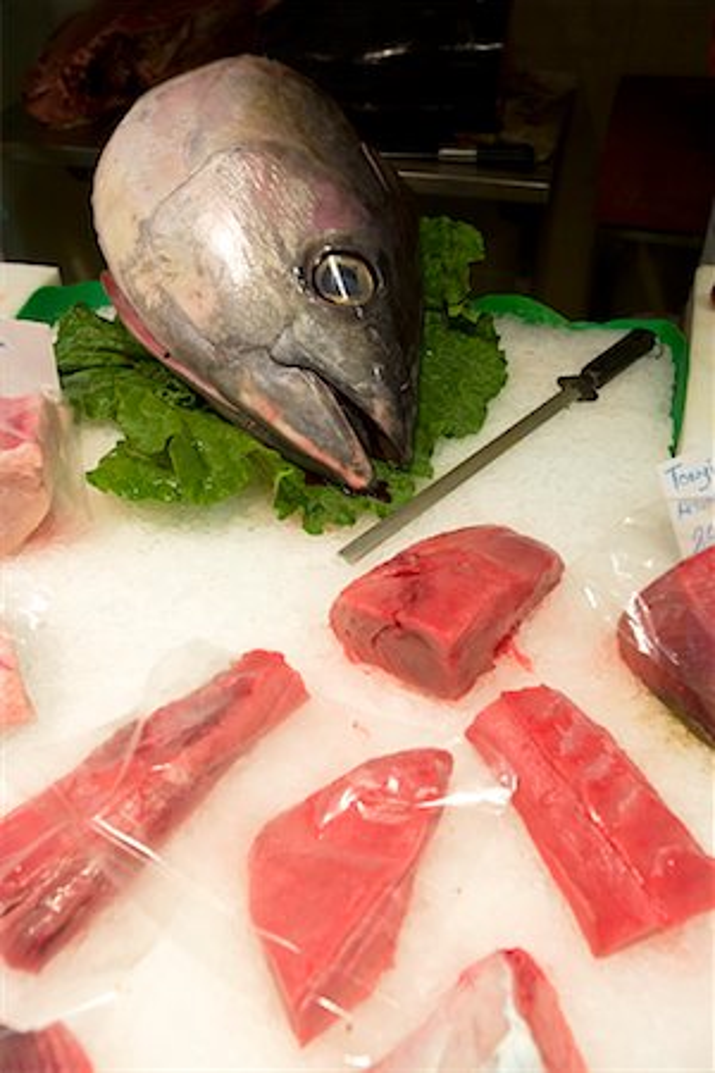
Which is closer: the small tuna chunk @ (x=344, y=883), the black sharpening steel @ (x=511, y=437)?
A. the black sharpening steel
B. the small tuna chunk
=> B
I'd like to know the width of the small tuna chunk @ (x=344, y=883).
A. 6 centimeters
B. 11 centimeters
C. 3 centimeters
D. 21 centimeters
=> B
